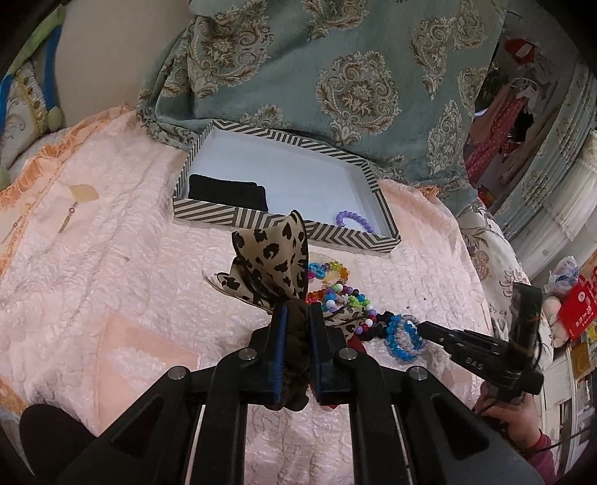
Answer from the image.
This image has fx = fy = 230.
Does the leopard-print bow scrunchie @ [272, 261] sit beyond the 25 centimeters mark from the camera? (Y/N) N
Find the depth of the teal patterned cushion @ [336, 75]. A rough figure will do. 38 centimeters
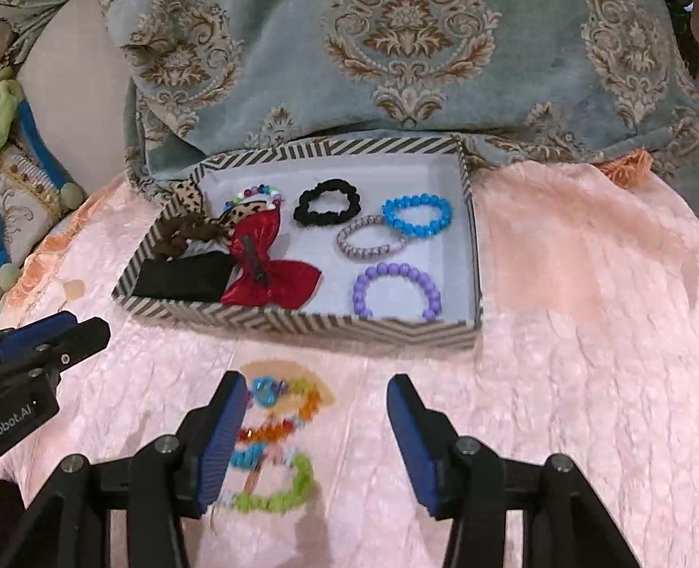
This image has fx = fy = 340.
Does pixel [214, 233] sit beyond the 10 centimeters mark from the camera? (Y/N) Y
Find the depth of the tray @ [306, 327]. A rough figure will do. 23 centimeters
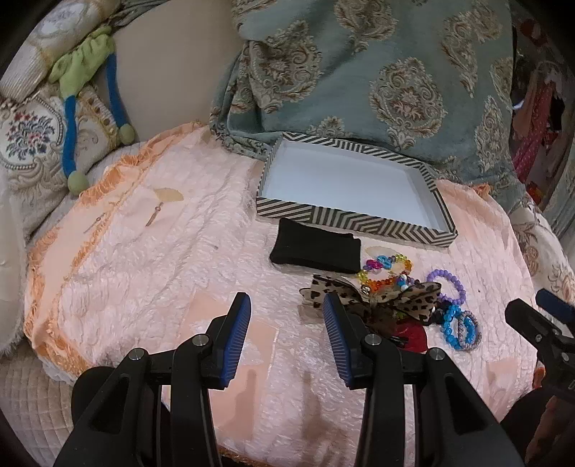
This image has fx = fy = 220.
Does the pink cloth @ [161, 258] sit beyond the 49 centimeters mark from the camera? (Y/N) N
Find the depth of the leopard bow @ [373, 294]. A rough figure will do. 22 centimeters
